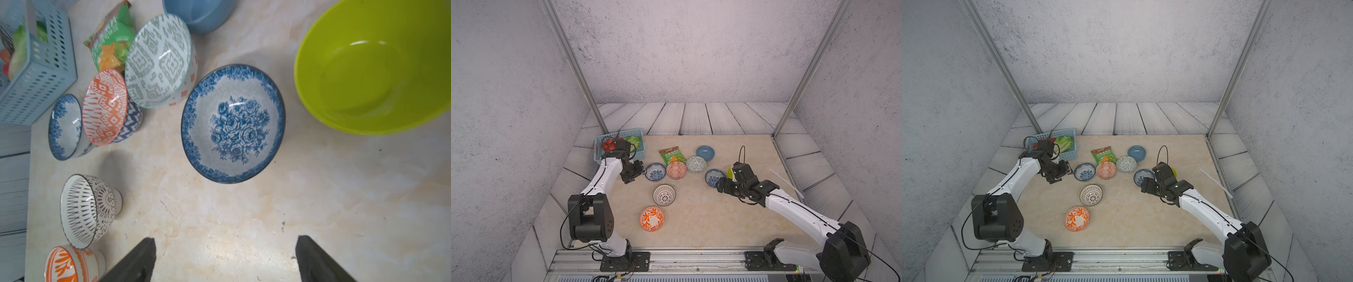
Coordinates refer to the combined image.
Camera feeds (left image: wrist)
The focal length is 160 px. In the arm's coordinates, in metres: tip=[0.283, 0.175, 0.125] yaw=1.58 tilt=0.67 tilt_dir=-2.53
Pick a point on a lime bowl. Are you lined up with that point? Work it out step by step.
Lime bowl: at (373, 73)
Where the gripper would land if lowered vertically: (260, 197)
Gap right in the picture ≈ 0.111 m
Gap up in the picture ≈ 0.123 m
Picture right, in the arm's axes = (cos(yaw), sin(yaw)) = (cos(1.58), sin(1.58)) = (-0.009, 1.000)
Picture up, in the arm's axes = (-sin(yaw), cos(yaw)) = (-1.000, -0.009)
Move = gap right × picture right + gap up × picture up = 0.111 × (-0.009, 1.000) + 0.123 × (-1.000, -0.009) = (-0.124, 0.110) m
New position = tip + move = (0.283, 0.175) + (-0.124, 0.110) = (0.159, 0.285) m
Distance to move = √((-0.124)² + 0.110²) = 0.166 m
Lined up (within 0.02 m)? 0.166 ≥ 0.02, so no
